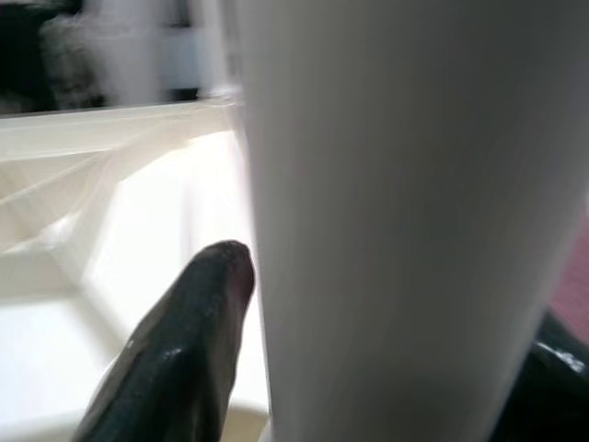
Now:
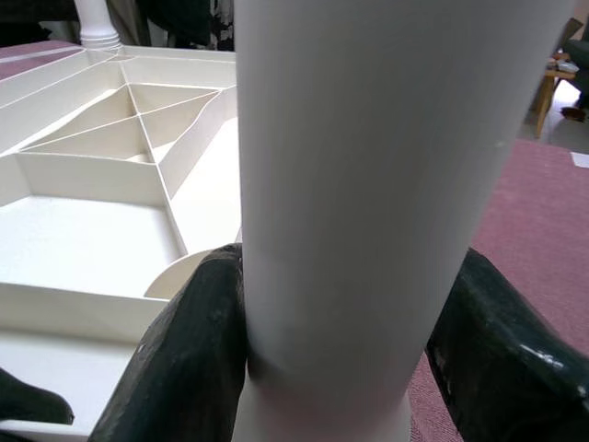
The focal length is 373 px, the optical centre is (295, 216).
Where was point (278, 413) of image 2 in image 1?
out of view
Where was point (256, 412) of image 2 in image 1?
out of view
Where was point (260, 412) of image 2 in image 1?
out of view
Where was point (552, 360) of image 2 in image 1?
on the gripper
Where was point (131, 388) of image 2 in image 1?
on the gripper
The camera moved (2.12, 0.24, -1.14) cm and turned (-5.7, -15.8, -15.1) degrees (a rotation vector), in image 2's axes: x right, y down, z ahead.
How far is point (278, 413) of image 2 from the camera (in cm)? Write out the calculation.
In image 1: out of view, so can't triangulate
Depth ≈ 7.1 cm
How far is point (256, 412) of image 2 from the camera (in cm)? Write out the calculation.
In image 1: out of view, so can't triangulate
Depth ≈ 7.5 cm
